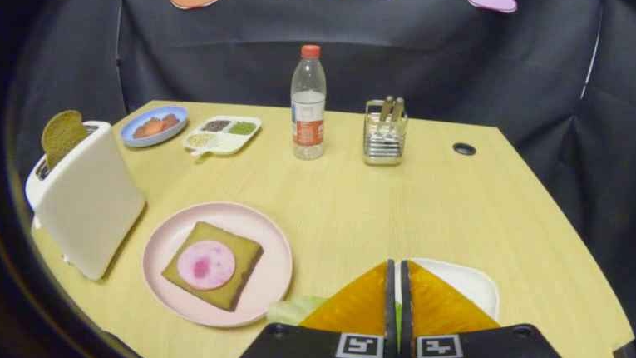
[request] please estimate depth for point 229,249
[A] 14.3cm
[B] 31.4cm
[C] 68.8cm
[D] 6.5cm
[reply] [B] 31.4cm
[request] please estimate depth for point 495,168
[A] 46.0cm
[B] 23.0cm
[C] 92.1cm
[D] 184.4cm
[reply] [A] 46.0cm
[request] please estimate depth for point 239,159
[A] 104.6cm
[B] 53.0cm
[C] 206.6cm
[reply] [B] 53.0cm
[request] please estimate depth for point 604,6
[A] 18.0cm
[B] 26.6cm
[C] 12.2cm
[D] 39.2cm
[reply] [B] 26.6cm
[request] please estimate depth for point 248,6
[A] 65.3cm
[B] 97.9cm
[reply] [A] 65.3cm
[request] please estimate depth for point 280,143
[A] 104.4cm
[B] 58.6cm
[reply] [B] 58.6cm
